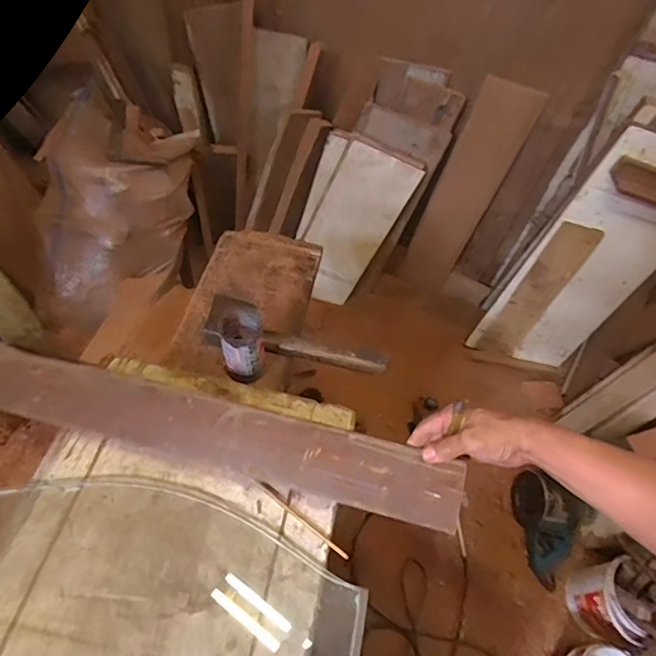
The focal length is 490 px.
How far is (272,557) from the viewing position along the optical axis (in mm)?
618

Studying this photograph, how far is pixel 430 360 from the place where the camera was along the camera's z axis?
5.863 ft

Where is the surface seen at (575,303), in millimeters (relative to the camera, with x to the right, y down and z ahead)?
(821, -80, 1635)

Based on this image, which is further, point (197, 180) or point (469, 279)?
point (469, 279)

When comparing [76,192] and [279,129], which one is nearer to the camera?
[76,192]

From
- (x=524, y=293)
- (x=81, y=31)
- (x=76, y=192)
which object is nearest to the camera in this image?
(x=76, y=192)

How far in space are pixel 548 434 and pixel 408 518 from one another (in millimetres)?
189

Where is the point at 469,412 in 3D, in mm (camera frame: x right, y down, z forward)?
(165, 99, 574)

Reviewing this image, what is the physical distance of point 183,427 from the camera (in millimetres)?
630

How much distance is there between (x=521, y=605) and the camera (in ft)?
4.43

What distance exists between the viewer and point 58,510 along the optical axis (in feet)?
2.04

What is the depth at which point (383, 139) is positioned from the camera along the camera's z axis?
145.0cm

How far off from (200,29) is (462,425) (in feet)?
4.22

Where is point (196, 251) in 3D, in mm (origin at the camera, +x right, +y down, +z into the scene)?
(-418, -245, 1569)

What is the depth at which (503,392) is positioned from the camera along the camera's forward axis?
69.73 inches

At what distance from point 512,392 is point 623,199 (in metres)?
0.74

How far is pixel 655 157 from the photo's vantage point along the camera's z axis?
126.8 cm

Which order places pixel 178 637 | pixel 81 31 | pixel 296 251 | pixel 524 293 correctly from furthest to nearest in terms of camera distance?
pixel 524 293, pixel 81 31, pixel 296 251, pixel 178 637

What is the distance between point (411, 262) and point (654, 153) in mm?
795

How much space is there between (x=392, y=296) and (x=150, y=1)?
1167 mm

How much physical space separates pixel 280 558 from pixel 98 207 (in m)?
0.92

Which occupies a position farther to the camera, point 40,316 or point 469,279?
point 469,279

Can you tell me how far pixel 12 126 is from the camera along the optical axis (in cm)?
130.4
